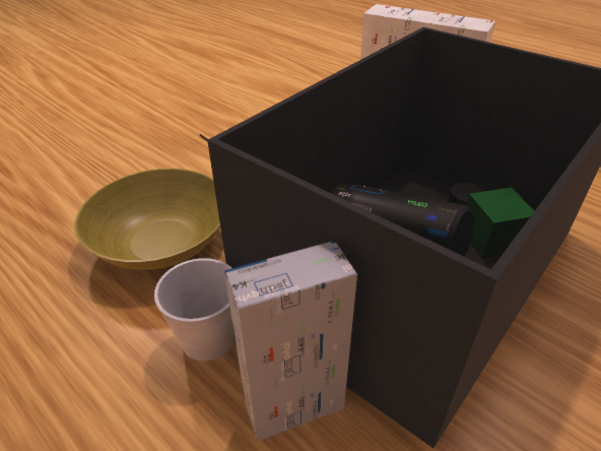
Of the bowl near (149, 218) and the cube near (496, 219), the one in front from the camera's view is the cube.
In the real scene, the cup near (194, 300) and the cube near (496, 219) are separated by 36.7 cm, point to point.
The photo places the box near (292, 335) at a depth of 35.5 cm.
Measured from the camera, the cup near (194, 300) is 52.2 cm away.
